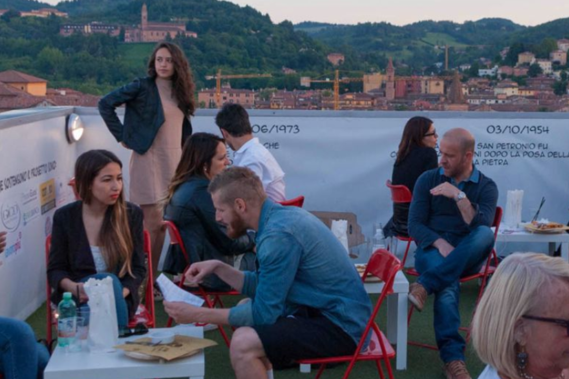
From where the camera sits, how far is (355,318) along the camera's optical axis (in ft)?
12.1

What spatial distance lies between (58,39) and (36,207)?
981 centimetres

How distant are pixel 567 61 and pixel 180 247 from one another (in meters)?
10.2

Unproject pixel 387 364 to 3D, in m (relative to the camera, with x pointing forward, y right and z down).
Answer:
(3.93, 0.49, 0.83)

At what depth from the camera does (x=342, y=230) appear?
16.8ft

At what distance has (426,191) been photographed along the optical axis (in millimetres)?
5401

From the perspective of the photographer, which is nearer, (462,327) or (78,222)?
(78,222)

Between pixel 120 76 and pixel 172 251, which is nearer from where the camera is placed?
pixel 172 251

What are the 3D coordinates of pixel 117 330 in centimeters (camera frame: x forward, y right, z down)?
(349, -70, 59)

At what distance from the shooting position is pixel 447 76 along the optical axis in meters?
14.8

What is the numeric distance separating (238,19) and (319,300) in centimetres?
1437

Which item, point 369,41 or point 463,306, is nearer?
point 463,306

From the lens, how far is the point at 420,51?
2194 centimetres

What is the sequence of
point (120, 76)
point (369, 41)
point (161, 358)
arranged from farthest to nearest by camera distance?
1. point (369, 41)
2. point (120, 76)
3. point (161, 358)

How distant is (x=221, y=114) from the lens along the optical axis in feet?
19.9

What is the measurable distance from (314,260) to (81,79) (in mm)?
10206

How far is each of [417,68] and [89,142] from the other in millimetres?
11688

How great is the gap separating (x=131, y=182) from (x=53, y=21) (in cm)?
1231

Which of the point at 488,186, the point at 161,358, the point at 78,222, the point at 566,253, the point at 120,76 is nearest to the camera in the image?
the point at 161,358

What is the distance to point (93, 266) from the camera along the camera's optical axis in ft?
14.3

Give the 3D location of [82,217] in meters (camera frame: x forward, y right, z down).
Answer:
(4.42, -1.07, 0.15)

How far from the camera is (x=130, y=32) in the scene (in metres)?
18.9

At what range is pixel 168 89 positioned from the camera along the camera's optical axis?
6.63 m
